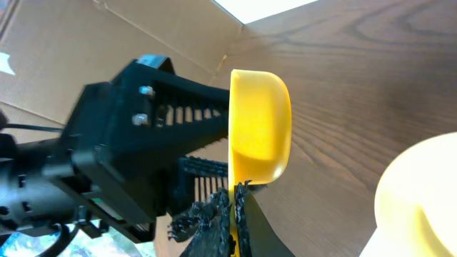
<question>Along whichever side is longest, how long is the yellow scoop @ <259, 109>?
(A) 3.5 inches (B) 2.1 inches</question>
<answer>B</answer>
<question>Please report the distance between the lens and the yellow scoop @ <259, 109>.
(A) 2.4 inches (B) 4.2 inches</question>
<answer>B</answer>
